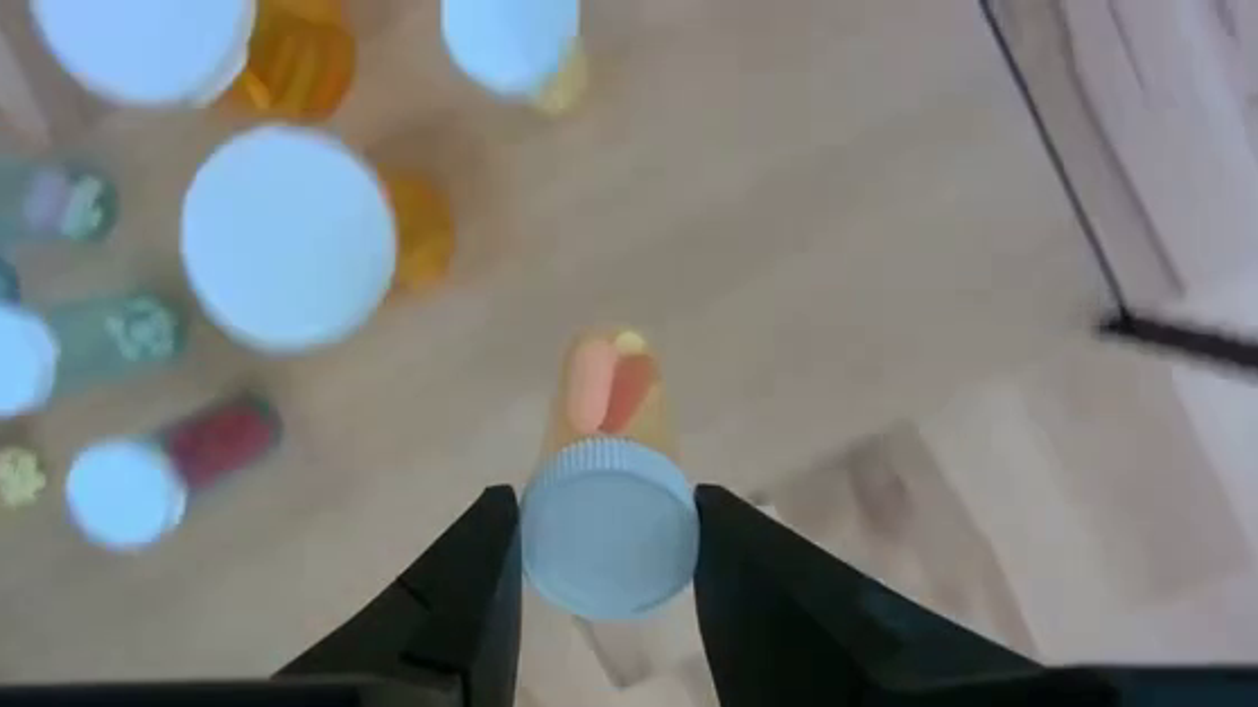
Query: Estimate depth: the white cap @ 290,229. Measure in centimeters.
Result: ~15.1 centimetres
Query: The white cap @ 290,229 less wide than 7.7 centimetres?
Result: Yes
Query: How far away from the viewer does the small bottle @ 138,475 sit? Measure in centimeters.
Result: ~17.5 centimetres
